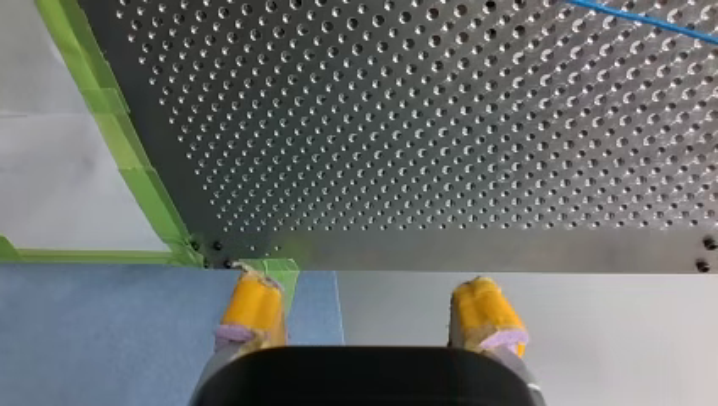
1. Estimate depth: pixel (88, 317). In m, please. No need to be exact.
0.78 m
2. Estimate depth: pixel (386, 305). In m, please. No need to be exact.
0.96 m
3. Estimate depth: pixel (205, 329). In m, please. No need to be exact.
0.79 m
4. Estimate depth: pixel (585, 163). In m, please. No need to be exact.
0.43 m
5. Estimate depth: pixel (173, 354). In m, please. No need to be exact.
0.80 m
